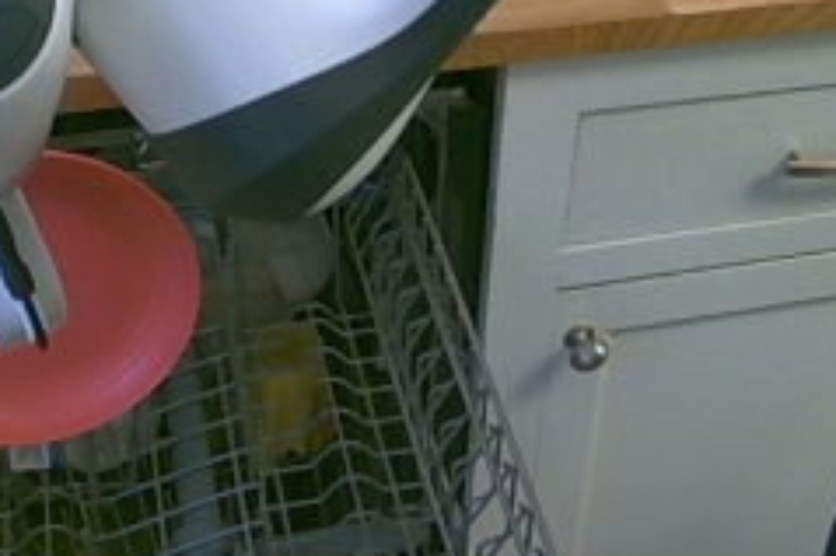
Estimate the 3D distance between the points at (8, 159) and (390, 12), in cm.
16.1
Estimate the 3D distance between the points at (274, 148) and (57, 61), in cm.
7.9
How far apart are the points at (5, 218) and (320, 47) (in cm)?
18.1
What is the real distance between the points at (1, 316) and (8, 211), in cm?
4.4
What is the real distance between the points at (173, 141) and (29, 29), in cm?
8.6
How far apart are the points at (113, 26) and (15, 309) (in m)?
0.150
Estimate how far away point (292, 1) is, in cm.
46.7
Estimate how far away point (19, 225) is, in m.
0.574
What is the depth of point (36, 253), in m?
0.575
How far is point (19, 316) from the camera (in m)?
0.563
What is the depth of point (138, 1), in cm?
46.4
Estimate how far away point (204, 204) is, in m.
0.493
